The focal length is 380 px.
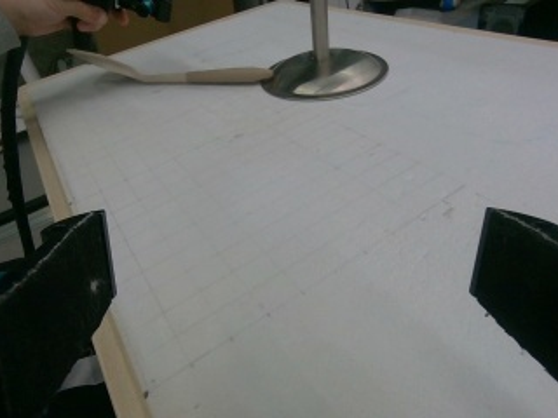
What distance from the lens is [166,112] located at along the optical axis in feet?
1.39

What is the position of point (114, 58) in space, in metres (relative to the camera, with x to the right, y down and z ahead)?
(-0.285, -0.262, 0.633)

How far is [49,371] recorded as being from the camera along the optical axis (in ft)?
0.20

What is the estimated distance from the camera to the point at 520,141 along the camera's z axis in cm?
30.0

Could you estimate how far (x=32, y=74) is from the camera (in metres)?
2.15

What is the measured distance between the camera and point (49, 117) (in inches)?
18.43

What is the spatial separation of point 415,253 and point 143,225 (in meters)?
0.19

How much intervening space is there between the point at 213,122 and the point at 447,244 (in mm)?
255

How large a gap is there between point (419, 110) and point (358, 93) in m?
0.07

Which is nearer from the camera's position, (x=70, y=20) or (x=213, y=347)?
(x=213, y=347)

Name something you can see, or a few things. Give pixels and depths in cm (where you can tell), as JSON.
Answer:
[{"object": "black cable", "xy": [13, 141]}, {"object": "spoon", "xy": [192, 77], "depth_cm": 47.8}]

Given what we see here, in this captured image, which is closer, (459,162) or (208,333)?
(208,333)

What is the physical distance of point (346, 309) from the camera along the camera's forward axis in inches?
7.97

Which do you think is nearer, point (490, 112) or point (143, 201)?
point (143, 201)

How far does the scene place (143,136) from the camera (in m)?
0.39

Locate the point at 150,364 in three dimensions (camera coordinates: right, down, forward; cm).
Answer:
(-6.6, 8.1, 19.0)

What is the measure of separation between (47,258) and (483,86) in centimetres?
41.8

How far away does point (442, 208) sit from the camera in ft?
0.82
